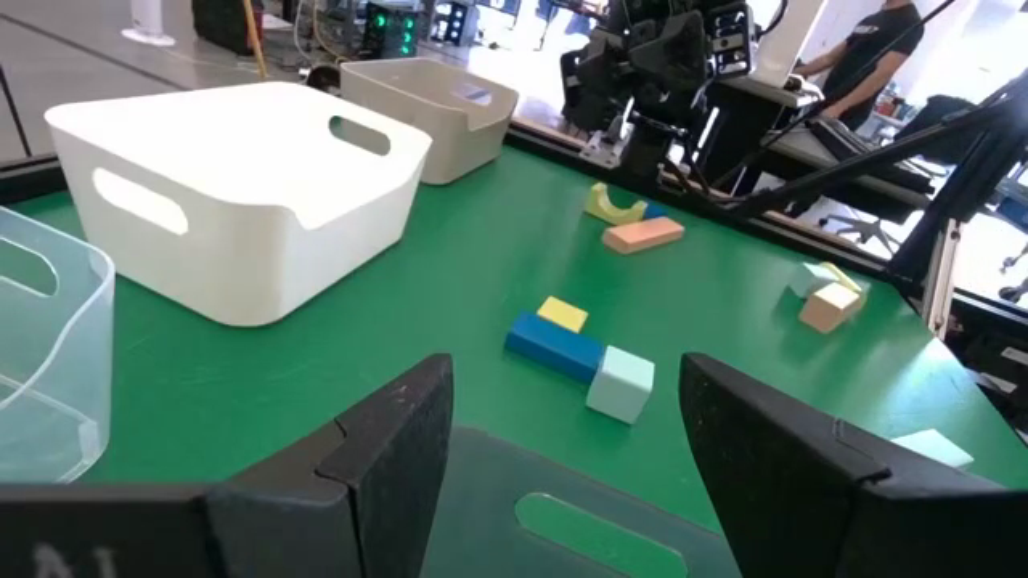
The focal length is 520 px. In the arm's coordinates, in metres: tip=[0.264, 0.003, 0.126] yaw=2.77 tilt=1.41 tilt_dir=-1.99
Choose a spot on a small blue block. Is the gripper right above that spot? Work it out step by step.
Small blue block: pixel (540, 339)
Going straight down, the gripper lands: below the image
Gap right in the image ~ 0.035 m
Gap up in the image ~ 0.189 m
Image right, in the arm's axes = (cos(yaw), sin(yaw)) = (cos(2.77), sin(2.77)) = (-0.932, 0.363)
Image up, in the arm's axes = (-sin(yaw), cos(yaw)) = (-0.363, -0.932)
Move = gap right * image right + gap up * image up = 0.035 * (-0.932, 0.363) + 0.189 * (-0.363, -0.932) = (-0.101, -0.163) m
Target = tip + move = (0.264, 0.003) + (-0.101, -0.163) = (0.163, -0.160) m
Length of the move = sqrt((-0.101)**2 + (-0.163)**2) = 0.192 m
Lined up (within 0.02 m)? 0.192 >= 0.02, so no
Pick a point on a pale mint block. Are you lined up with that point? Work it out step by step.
Pale mint block: pixel (622, 382)
Going straight down, the gripper lands: below the image
Gap right in the image ~ 0.079 m
Gap up in the image ~ 0.148 m
Image right, in the arm's axes = (cos(yaw), sin(yaw)) = (cos(2.77), sin(2.77)) = (-0.932, 0.363)
Image up, in the arm's axes = (-sin(yaw), cos(yaw)) = (-0.363, -0.932)
Move = gap right * image right + gap up * image up = 0.079 * (-0.932, 0.363) + 0.148 * (-0.363, -0.932) = (-0.127, -0.109) m
Target = tip + move = (0.264, 0.003) + (-0.127, -0.109) = (0.137, -0.106) m
Length of the move = sqrt((-0.127)**2 + (-0.109)**2) = 0.167 m
Lined up (within 0.02 m)? 0.167 >= 0.02, so no
